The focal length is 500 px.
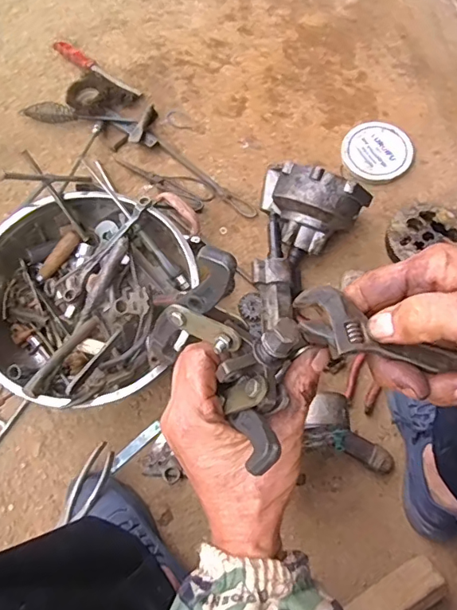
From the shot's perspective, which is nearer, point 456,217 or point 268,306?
point 268,306

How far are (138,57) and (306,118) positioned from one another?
38.3cm

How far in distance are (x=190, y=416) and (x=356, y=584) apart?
0.536 m

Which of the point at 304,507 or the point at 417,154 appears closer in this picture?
the point at 304,507

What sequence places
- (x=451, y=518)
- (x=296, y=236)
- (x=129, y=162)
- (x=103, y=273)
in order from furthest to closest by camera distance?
1. (x=129, y=162)
2. (x=296, y=236)
3. (x=103, y=273)
4. (x=451, y=518)

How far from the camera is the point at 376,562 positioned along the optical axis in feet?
2.301

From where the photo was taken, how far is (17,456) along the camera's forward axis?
0.760 m

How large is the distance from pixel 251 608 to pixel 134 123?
0.866 metres

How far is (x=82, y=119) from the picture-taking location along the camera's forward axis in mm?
967

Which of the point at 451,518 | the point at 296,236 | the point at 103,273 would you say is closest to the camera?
the point at 451,518

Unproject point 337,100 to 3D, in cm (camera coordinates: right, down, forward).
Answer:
(21.7, -40.5, 98.7)

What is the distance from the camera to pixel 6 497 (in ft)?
2.415

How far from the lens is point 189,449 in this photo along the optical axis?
297mm

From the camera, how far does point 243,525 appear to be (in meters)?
0.299

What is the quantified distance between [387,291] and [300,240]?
1.760ft

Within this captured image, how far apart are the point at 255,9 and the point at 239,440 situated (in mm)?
1080

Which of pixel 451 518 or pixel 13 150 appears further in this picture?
pixel 13 150

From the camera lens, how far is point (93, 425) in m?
0.771

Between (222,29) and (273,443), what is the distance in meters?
1.040

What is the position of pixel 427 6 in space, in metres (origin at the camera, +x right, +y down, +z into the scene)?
(0.458, -0.685, 1.142)

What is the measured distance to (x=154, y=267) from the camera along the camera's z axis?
0.763m

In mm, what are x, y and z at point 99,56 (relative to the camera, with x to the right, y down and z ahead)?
(-272, -521, 1028)

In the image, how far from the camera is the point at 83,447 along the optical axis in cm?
75.9
